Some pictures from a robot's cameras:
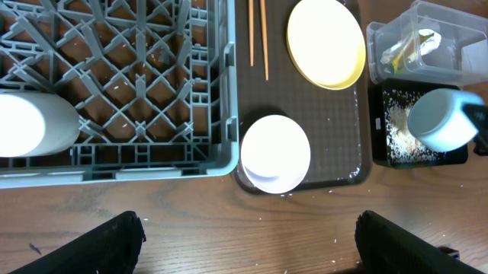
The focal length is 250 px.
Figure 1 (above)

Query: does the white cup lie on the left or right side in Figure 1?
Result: right
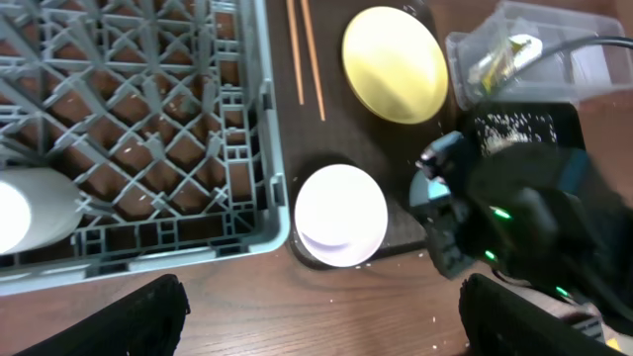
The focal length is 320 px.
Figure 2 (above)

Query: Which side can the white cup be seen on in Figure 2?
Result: left
